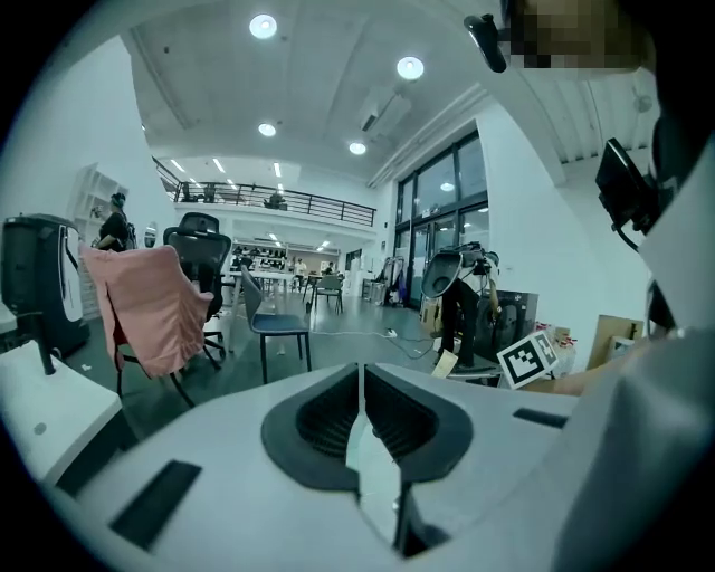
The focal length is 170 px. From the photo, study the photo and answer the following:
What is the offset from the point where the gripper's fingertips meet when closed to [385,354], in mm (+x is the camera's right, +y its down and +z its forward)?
(273, 729, 1626)

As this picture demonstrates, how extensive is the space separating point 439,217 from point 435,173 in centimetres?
142.9

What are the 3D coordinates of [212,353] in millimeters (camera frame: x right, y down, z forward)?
(-1319, 635, 1158)

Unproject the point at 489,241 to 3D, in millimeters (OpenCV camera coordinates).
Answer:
(2151, -682, 2352)

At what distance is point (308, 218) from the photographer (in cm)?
538.0

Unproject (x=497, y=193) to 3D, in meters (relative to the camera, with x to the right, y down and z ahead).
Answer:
(2.307, -1.498, 2.164)

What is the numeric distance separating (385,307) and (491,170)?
3.88 metres

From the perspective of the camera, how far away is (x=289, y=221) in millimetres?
5209

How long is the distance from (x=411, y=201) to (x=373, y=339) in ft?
14.63

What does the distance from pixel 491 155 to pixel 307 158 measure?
563.0 centimetres

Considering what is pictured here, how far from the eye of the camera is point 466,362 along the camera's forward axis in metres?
1.34

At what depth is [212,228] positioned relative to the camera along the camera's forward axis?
997 mm

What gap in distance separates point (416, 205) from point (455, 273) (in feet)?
14.03

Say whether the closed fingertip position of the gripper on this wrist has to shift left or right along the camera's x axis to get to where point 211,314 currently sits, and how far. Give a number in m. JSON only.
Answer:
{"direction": "left", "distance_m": 1.195}

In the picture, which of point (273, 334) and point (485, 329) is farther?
point (485, 329)

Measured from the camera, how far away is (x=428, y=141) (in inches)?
138.21

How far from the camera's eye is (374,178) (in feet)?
18.42

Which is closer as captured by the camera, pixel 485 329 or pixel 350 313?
pixel 485 329

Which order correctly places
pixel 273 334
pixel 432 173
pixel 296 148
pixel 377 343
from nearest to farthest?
pixel 273 334, pixel 377 343, pixel 432 173, pixel 296 148

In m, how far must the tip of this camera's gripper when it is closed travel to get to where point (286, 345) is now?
1.84

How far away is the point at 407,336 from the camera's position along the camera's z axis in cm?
233.1

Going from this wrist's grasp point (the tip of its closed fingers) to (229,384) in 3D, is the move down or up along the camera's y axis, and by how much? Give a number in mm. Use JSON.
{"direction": "down", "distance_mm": 643}

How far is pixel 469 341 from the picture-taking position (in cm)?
131.8

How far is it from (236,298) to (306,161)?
605.7 centimetres

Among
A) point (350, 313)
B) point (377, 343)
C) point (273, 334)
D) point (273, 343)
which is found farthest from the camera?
point (350, 313)

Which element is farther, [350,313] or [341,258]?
[341,258]

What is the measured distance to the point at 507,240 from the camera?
2.08m
